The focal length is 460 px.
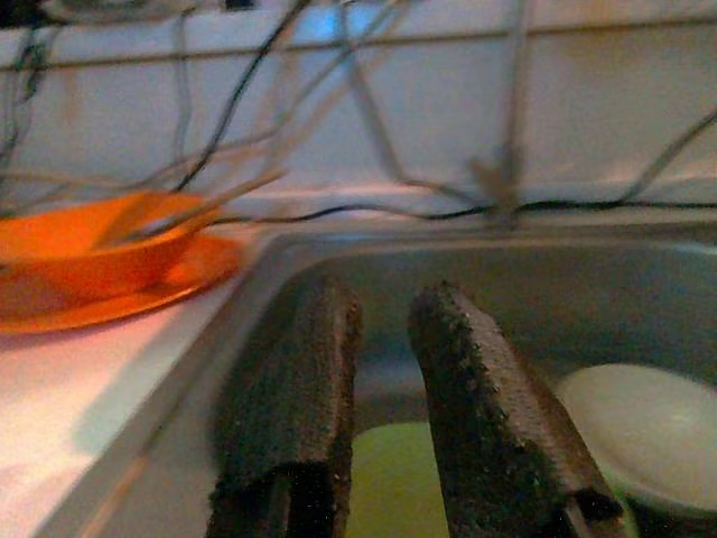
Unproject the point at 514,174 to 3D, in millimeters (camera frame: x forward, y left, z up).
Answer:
(482, -171, 96)

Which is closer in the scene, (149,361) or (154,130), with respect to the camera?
(149,361)

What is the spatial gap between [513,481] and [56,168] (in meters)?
0.67

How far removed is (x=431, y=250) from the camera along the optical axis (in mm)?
476

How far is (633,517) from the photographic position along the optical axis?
340 mm

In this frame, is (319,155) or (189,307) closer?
(189,307)

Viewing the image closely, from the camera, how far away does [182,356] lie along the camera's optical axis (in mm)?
294

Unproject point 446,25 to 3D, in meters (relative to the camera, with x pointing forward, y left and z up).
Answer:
(0.457, -0.092, 0.245)

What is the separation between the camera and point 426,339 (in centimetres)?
9.0

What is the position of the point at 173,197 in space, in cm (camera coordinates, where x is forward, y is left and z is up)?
(47.2, 19.4, 6.9)

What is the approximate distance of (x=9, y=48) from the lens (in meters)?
0.51

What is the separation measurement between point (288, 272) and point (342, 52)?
0.25 meters

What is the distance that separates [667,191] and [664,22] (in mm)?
183

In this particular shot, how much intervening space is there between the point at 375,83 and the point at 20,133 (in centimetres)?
44.8

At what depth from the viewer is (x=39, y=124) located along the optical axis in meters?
0.55

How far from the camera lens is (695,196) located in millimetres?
522

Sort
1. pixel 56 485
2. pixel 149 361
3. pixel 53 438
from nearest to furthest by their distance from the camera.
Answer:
pixel 56 485
pixel 53 438
pixel 149 361

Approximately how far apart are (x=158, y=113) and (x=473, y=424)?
562 mm

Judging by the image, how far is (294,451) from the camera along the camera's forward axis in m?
0.06

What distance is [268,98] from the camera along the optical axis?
0.51 metres

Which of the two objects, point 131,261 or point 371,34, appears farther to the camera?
point 371,34

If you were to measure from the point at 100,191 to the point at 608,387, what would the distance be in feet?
2.07

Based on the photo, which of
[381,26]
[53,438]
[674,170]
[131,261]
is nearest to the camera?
[53,438]
